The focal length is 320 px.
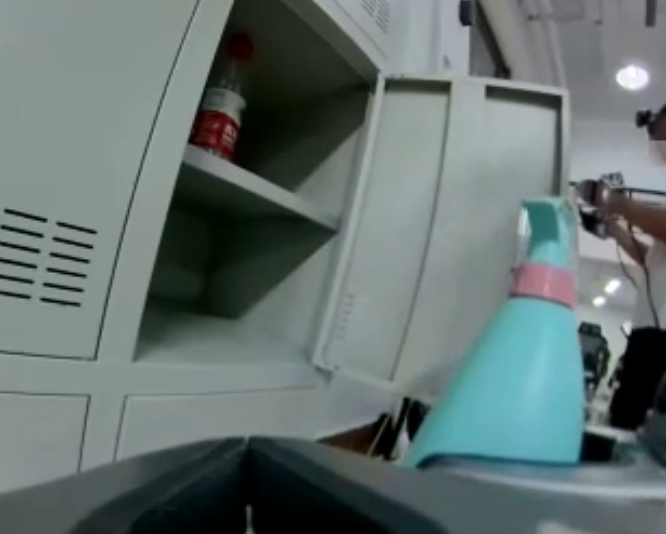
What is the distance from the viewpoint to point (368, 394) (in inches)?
57.91

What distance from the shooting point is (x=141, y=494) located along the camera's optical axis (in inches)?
2.16

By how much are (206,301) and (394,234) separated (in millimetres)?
423

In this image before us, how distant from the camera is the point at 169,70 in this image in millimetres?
208

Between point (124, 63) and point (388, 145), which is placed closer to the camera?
point (124, 63)

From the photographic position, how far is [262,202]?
1.302 ft

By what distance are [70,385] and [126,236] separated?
0.401 ft

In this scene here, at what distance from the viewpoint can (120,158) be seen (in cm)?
19.1

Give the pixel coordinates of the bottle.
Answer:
(511, 375)

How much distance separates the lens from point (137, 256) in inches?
8.33

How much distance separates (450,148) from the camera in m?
0.401

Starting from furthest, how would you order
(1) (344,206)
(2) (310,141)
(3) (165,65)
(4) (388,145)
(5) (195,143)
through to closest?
(2) (310,141)
(1) (344,206)
(4) (388,145)
(5) (195,143)
(3) (165,65)

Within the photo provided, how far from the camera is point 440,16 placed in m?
1.609

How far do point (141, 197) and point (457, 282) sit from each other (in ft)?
1.105

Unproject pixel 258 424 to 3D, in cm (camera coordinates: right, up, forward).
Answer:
(-7.8, -18.1, 34.3)

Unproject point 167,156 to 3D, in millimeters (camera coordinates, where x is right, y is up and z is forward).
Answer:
(-122, 87, 219)

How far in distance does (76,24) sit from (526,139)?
470 mm

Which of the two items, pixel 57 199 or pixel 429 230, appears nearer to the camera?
pixel 57 199
